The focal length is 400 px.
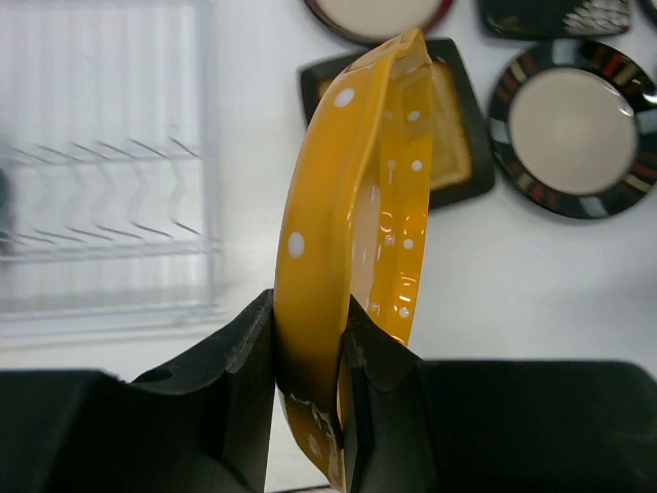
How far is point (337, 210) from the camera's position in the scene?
104mm

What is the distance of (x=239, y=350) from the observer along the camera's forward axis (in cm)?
8.9

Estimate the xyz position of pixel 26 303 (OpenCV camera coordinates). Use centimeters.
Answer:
(-32.3, 5.5, 43.0)

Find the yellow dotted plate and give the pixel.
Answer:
(354, 195)

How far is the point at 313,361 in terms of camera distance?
11.3 cm

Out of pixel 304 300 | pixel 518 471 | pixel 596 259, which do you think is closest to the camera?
pixel 518 471

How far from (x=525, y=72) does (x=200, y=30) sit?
15.63 inches

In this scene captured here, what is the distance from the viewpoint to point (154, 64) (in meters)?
0.470

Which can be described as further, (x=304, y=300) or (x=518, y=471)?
(x=304, y=300)

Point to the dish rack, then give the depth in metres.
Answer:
(112,205), 0.448 metres

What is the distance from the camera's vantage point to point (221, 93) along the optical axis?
472mm

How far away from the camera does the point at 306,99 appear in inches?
17.95

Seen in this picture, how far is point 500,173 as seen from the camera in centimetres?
48.1

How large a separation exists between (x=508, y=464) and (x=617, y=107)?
61.5 cm

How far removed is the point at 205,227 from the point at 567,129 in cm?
45.1

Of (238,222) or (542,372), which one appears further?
(238,222)

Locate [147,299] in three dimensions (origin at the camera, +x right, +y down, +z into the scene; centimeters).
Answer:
(-19.4, 5.1, 43.9)

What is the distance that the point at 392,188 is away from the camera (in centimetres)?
24.6

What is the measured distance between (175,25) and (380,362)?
530 mm
